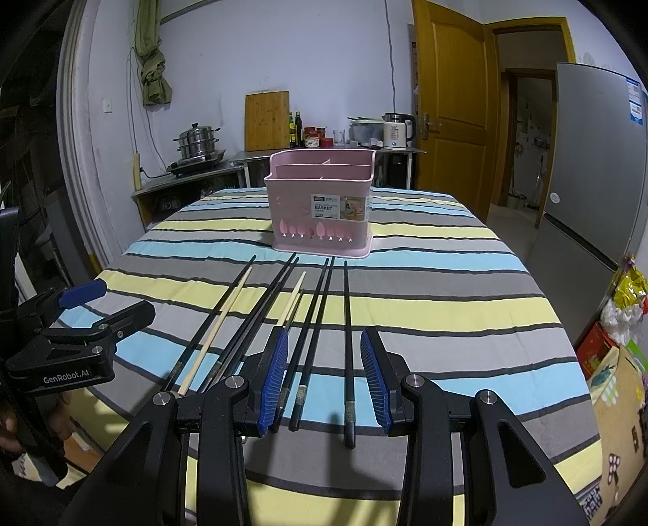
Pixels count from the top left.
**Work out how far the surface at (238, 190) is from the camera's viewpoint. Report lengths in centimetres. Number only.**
73.6

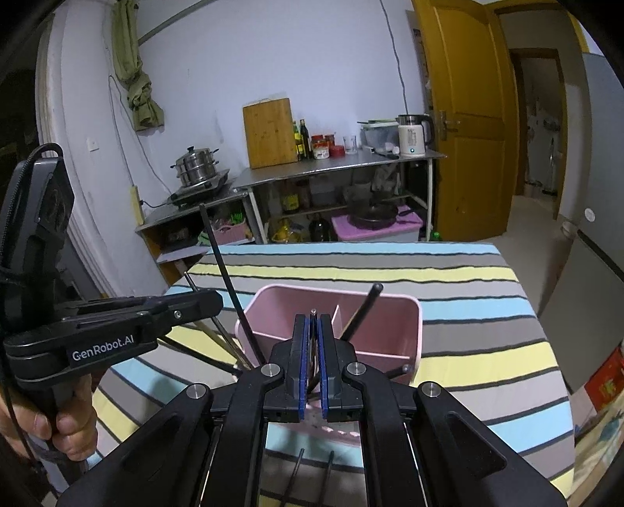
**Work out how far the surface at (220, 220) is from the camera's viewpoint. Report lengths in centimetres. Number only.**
126.2

